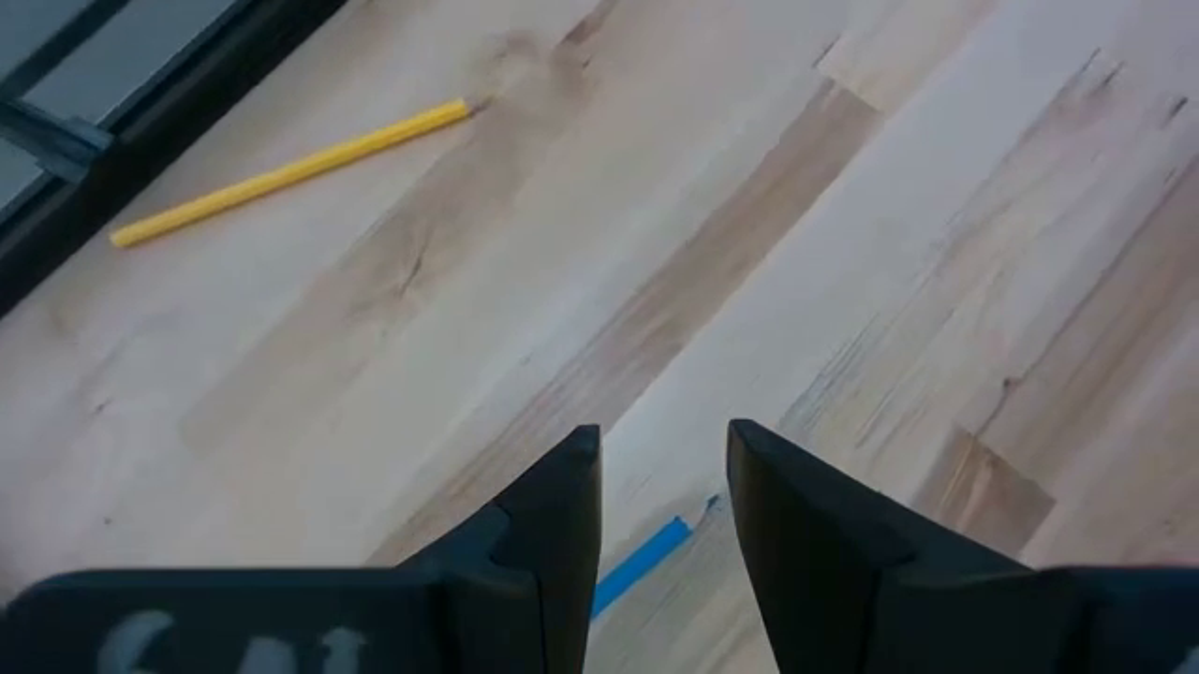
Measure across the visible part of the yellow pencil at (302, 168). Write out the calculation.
Actual size ~ 16.2 cm
Endpoints: (111, 243), (469, 105)
Apparent size = sqrt((469 - 111)**2 + (243 - 105)**2) = 384 px
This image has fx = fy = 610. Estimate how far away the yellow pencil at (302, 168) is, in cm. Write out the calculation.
Distance = focal length * actual size / apparent size = 610 * 16.2 / 384 = 25.7 cm
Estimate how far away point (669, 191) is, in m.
0.24
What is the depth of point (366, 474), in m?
0.23
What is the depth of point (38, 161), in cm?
24.2
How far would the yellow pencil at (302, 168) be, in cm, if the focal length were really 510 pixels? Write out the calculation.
Distance = focal length * actual size / apparent size = 510 * 16.2 / 384 = 21.5 cm
